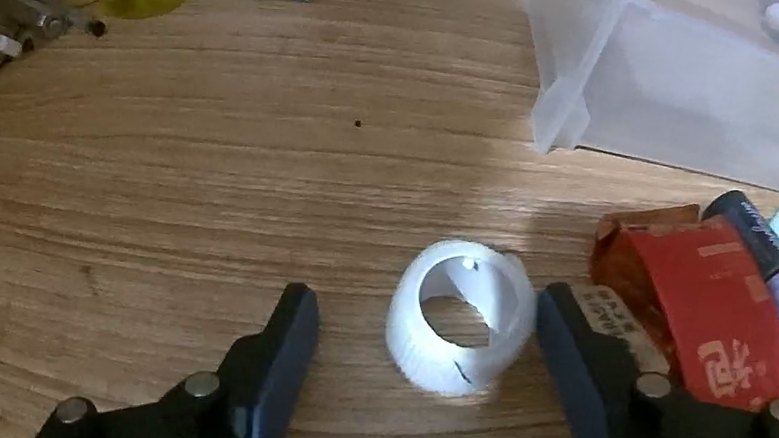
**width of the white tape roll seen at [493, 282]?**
36 mm

